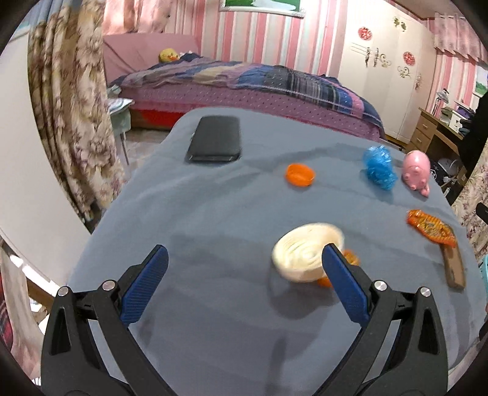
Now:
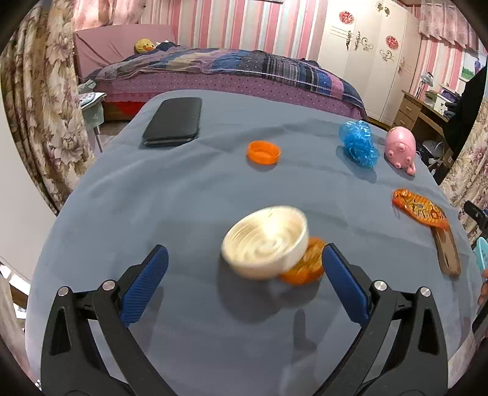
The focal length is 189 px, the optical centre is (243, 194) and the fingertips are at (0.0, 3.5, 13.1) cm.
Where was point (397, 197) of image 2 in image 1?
[411, 217]
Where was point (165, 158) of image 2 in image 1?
[212, 175]
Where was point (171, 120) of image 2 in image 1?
[214, 138]
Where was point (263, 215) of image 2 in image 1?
[304, 231]
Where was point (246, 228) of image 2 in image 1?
[291, 240]
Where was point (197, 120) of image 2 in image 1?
[238, 139]
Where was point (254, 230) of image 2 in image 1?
[298, 242]
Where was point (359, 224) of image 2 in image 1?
[379, 240]
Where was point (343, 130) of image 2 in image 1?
[367, 156]
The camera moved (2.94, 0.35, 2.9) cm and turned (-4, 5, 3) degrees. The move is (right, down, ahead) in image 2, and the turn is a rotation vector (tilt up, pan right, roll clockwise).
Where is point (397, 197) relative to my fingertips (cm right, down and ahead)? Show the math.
Same point in image 1: (411, 217)
Lens distortion: too large to triangulate
Depth: about 20.5 cm
Right of the camera: about 22.3 cm
Down from the camera: about 0.6 cm
Offset = (right, down, depth) - fingertips = (22.3, 0.6, 20.5) - (0.0, 3.5, 13.1) = (22.3, -2.9, 7.4) cm
If I closed now, would that point be between the fingertips? no
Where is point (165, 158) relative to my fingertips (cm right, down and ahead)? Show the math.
Same point in image 1: (212, 175)
Lens distortion: too large to triangulate
Depth: about 20.1 cm
Right of the camera: about -8.9 cm
Down from the camera: about -4.1 cm
Offset = (right, down, depth) - fingertips = (-8.9, -4.1, 20.1) - (0.0, 3.5, 13.1) = (-8.9, -7.6, 7.0) cm
If I closed now, would that point be between the fingertips? no
